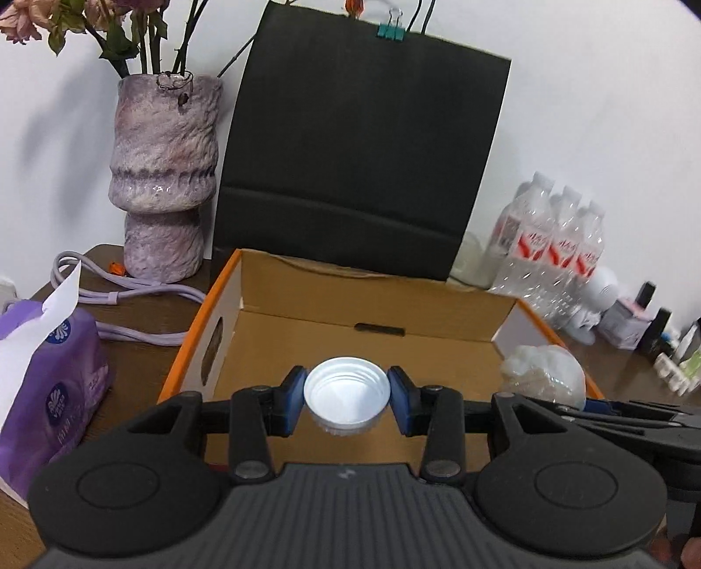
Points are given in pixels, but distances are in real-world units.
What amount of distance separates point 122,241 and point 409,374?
1.499 ft

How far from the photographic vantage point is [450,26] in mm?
301

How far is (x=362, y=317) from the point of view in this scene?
354mm

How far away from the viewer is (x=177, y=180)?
287 mm

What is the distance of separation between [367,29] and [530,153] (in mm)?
291

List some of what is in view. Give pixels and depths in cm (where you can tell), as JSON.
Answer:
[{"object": "white screw cap", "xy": [346, 396]}, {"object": "purple cable", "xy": [131, 293]}, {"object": "purple tissue pack", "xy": [44, 381]}, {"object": "black paper bag", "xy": [359, 158], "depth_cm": 29.2}]

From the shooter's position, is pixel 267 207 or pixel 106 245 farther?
pixel 106 245

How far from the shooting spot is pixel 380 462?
21.8cm

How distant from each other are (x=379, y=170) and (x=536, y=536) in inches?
12.05

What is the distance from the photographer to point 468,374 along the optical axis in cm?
32.7

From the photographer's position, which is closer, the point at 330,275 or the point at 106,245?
the point at 330,275

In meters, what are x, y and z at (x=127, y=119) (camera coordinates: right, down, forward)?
(-0.219, -0.173, 0.236)

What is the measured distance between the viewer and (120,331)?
0.248 meters

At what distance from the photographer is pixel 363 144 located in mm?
287

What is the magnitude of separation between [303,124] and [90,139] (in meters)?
0.366

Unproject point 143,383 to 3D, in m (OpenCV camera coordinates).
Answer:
(-0.166, 0.072, 0.220)

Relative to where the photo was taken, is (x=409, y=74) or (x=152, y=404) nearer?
(x=152, y=404)

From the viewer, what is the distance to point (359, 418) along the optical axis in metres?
0.122
